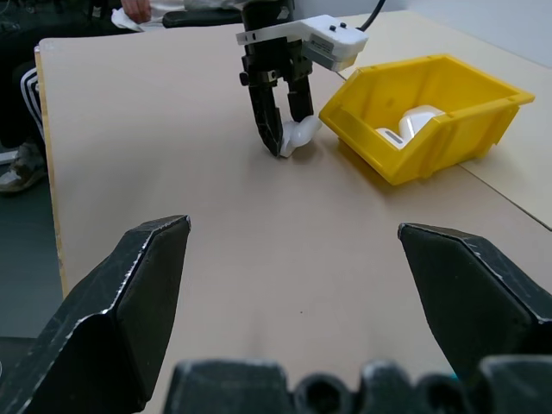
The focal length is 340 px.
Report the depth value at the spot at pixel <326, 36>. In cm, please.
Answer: It's 27.2 centimeters away.
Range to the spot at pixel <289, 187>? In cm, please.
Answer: Close to 32.3 centimeters.
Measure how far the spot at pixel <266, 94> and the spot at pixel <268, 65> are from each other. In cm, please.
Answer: 2.5 centimeters
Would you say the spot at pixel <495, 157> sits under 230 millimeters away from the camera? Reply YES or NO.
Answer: NO.
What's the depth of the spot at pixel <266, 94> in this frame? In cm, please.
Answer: The spot at pixel <266, 94> sits about 31.4 centimeters away.
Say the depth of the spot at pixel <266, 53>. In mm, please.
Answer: The spot at pixel <266, 53> sits about 297 millimeters away.
